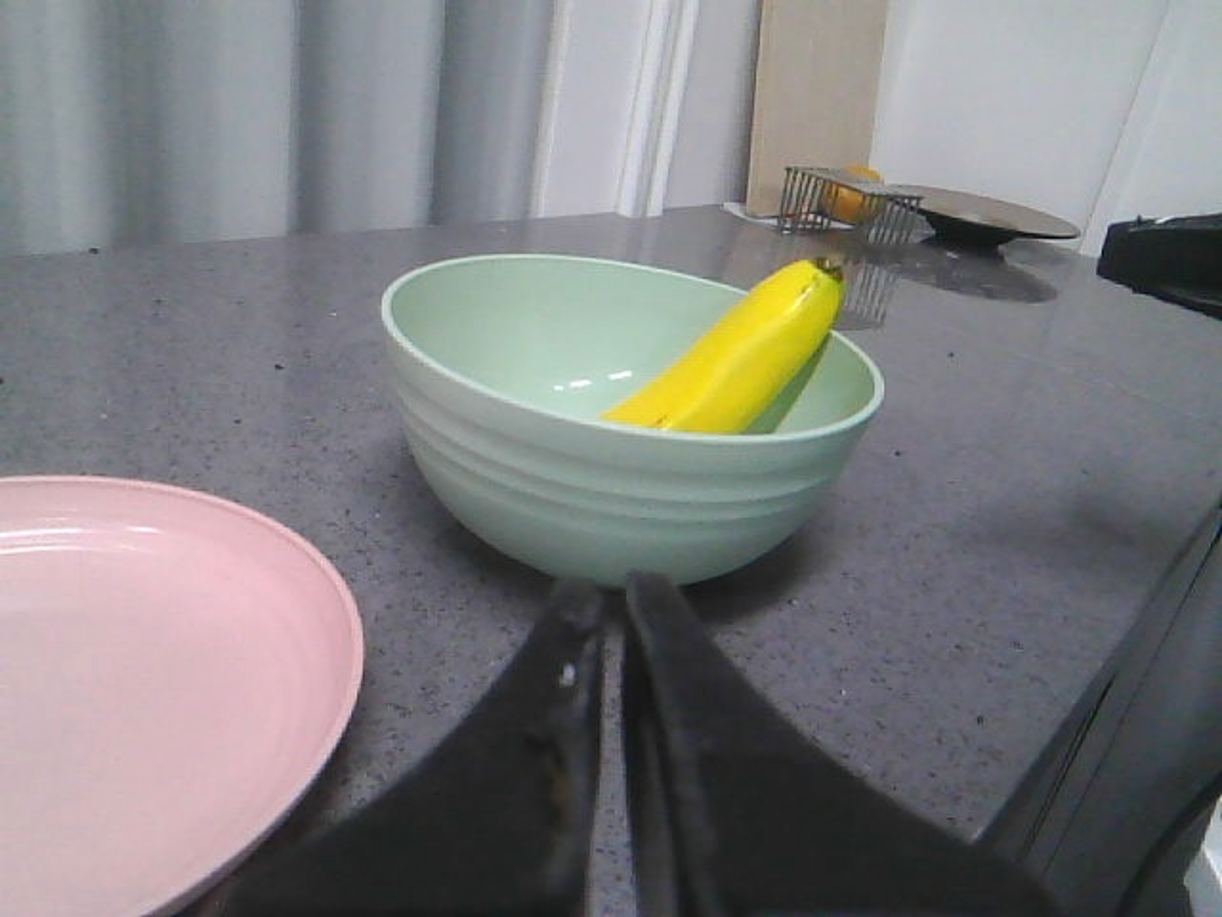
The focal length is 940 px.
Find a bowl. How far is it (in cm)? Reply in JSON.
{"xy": [516, 348], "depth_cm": 45.7}
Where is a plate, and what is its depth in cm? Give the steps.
Position in the image: (965, 218)
Opposite edges: (919, 211), (1073, 237)
Apparent span = sqrt((1073 - 919)^2 + (237 - 211)^2) = 156 px
True span ≈ 18.4 cm
Depth = focal length * true span / apparent span = 940 * 18.4 / 156 = 110.9 cm
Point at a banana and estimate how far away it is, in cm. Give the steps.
Position in the image: (718, 386)
Opposite edges: (708, 330), (769, 402)
Apparent span = sqrt((769 - 708)^2 + (402 - 330)^2) = 94 px
True span ≈ 4.2 cm
Depth = focal length * true span / apparent span = 940 * 4.2 / 94 = 42.0 cm
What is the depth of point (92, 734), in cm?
26.4
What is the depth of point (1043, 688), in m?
0.38
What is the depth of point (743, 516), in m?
0.32
